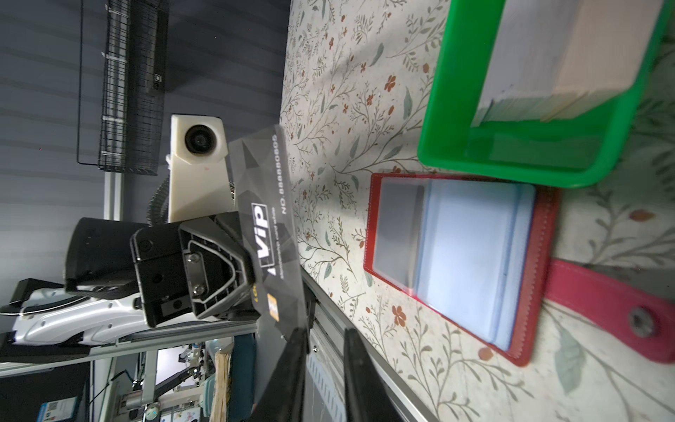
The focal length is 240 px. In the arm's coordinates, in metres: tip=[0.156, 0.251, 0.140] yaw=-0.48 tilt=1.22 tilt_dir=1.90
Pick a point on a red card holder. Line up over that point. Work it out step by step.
Red card holder: at (547, 199)
Where the gripper would land: (495, 312)
Offset right in the picture: about 0.037 m
Offset up in the picture: about 0.060 m
Picture right, in the arm's axes = (cos(yaw), sin(yaw)) = (cos(-0.48), sin(-0.48)) = (0.887, -0.462)
Picture up, in the arm's axes = (-sin(yaw), cos(yaw)) = (0.462, 0.887)
Move = offset right * picture right + offset up * picture up = 0.037 * (0.887, -0.462) + 0.060 * (0.462, 0.887) = (0.061, 0.036) m
New position = tip + move = (0.156, 0.251) + (0.061, 0.036) = (0.217, 0.287) m
Distance to move = sqrt(0.061^2 + 0.036^2) = 0.071 m
Lined up before moving (within 0.02 m)? 0.071 >= 0.02, so no
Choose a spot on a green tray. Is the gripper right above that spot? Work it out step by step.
Green tray: at (559, 153)
Where the gripper would land: (495, 312)
Offset right in the picture: about 0.044 m
Offset up in the picture: about 0.084 m
Picture right, in the arm's axes = (cos(yaw), sin(yaw)) = (cos(-0.48), sin(-0.48)) = (0.887, -0.462)
Picture up, in the arm's axes = (-sin(yaw), cos(yaw)) = (0.462, 0.887)
Move = offset right * picture right + offset up * picture up = 0.044 * (0.887, -0.462) + 0.084 * (0.462, 0.887) = (0.078, 0.054) m
New position = tip + move = (0.156, 0.251) + (0.078, 0.054) = (0.234, 0.305) m
Distance to move = sqrt(0.078^2 + 0.054^2) = 0.095 m
Lined up (within 0.02 m)? 0.095 >= 0.02, so no
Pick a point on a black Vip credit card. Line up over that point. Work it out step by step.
Black Vip credit card: at (258, 160)
Where the gripper would land: (495, 312)
Offset right in the picture: about 0.000 m
Offset up in the picture: about 0.067 m
Picture right, in the arm's axes = (cos(yaw), sin(yaw)) = (cos(-0.48), sin(-0.48)) = (0.887, -0.462)
Picture up, in the arm's axes = (-sin(yaw), cos(yaw)) = (0.462, 0.887)
Move = offset right * picture right + offset up * picture up = 0.000 * (0.887, -0.462) + 0.067 * (0.462, 0.887) = (0.031, 0.059) m
New position = tip + move = (0.156, 0.251) + (0.031, 0.059) = (0.187, 0.310) m
Distance to move = sqrt(0.031^2 + 0.059^2) = 0.067 m
Lined up before moving (within 0.02 m)? 0.067 >= 0.02, so no
